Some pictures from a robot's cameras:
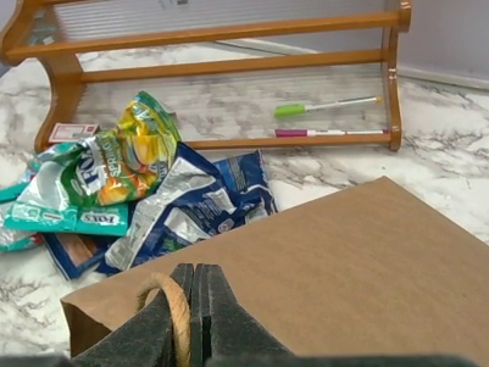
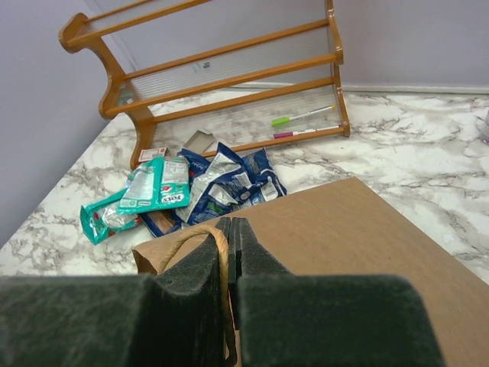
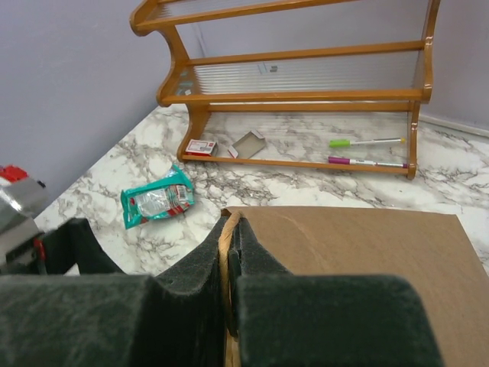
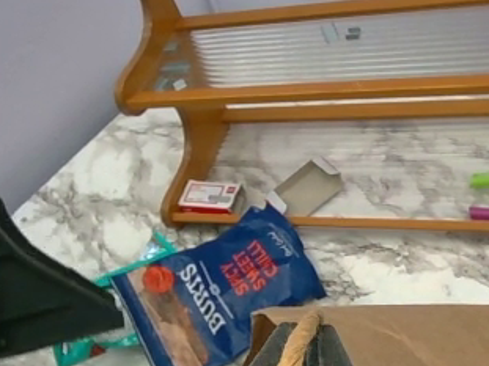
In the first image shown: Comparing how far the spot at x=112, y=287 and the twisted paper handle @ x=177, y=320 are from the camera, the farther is the spot at x=112, y=287.
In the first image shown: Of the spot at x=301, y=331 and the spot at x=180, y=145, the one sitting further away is the spot at x=180, y=145.
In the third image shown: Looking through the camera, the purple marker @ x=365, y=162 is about 56.5 centimetres away.
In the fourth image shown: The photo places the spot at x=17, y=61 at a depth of 86.4 centimetres.
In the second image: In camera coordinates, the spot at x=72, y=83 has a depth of 82.6 centimetres.
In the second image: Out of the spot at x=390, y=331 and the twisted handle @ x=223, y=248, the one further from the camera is the twisted handle @ x=223, y=248.
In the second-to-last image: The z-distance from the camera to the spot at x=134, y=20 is 52.6 centimetres.
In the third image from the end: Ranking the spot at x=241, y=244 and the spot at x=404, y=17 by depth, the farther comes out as the spot at x=404, y=17.
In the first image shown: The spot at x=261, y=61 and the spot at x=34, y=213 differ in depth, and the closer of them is the spot at x=34, y=213.
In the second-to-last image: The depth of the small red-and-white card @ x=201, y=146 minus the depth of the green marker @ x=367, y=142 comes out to 10.8 centimetres.
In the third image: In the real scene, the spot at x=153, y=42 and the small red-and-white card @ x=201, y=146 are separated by 37.4 centimetres, point to point.
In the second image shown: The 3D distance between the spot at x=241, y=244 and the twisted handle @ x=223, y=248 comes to 0.7 centimetres.
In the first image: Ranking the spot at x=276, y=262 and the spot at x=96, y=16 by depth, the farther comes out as the spot at x=96, y=16.
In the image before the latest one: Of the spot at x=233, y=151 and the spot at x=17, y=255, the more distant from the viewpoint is the spot at x=233, y=151.
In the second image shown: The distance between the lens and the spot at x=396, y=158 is 53.7 centimetres.
